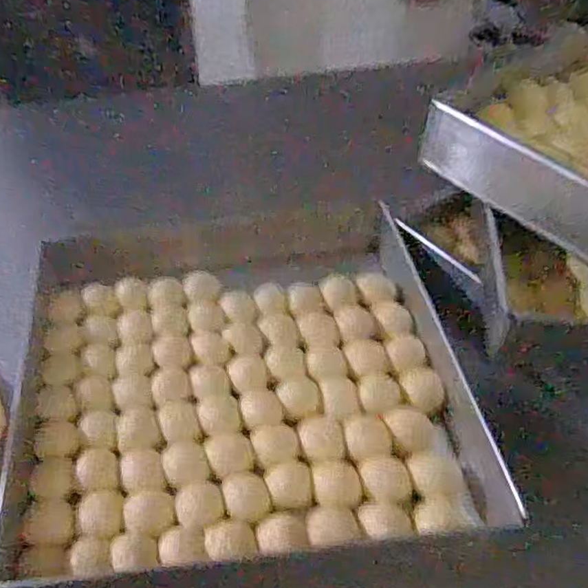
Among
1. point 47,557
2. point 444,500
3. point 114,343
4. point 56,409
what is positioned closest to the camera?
point 47,557

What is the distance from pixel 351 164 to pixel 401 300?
18.1 cm

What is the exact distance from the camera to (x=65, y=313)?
59.5 cm

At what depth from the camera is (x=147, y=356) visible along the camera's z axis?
57.0 cm

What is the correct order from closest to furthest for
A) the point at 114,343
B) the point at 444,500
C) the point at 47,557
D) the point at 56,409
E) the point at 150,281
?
the point at 47,557 → the point at 444,500 → the point at 56,409 → the point at 114,343 → the point at 150,281

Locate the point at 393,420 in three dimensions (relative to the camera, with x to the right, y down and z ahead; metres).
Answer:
(0.094, 0.121, 0.519)

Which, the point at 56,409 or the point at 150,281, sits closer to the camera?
the point at 56,409

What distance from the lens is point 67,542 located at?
0.412m

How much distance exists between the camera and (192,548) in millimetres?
418

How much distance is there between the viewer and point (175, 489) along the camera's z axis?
0.462 m

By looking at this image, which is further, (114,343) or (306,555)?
(114,343)

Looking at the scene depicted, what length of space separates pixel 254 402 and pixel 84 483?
0.582 ft

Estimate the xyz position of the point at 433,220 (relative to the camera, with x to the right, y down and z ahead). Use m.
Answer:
(0.161, -0.081, 0.697)

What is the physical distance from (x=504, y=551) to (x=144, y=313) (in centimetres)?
42.7

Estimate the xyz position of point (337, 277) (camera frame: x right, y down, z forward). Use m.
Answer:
(0.048, -0.015, 0.654)

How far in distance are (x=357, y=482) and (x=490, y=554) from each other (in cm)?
11.7

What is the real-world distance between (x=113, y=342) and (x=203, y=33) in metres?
0.382

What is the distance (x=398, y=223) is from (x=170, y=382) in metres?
0.325

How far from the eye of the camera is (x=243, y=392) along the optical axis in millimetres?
541

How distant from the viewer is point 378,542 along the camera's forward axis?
0.429m

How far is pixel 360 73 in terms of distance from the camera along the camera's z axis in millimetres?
701

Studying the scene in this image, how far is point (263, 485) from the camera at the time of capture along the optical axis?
0.467m

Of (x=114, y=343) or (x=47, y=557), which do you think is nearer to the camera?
(x=47, y=557)
